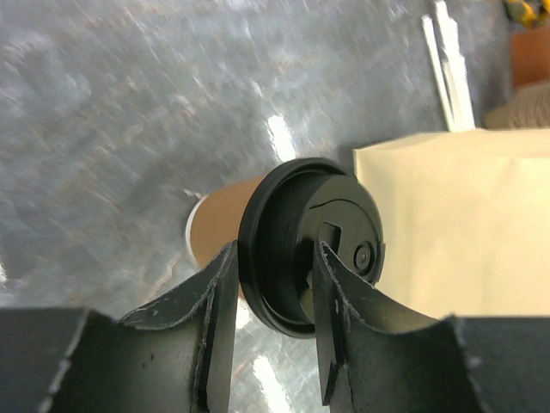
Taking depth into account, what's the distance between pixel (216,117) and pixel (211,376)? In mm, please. Roughly 182 millimetres.
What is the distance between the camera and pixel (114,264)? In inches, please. It's 7.9 inches away.
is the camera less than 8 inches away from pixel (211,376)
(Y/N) Y
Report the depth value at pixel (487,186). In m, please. 0.195 metres, roughly.
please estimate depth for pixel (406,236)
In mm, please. Pixel (406,236) sits about 238 millimetres away.
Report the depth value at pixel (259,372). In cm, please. Maybe 26.7 centimetres.
